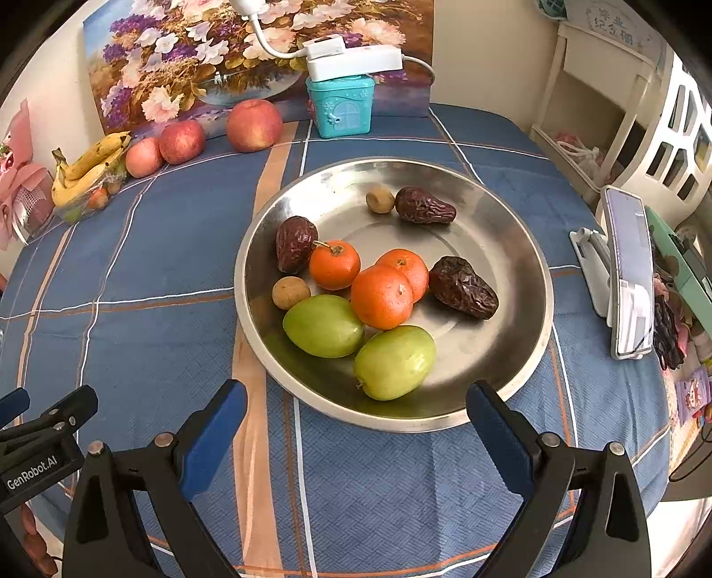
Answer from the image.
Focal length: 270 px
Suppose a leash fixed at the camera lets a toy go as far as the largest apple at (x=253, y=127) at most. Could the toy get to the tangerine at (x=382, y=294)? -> Yes.
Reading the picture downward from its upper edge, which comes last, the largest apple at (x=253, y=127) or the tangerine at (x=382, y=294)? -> The tangerine.
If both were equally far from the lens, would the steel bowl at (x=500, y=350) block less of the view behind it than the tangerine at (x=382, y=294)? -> No.
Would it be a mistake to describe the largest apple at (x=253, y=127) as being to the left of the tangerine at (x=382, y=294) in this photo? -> No.
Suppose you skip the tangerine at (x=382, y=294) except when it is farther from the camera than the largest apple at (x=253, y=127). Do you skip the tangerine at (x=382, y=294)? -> Yes.
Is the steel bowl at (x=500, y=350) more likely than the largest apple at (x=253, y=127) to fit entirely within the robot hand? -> No.
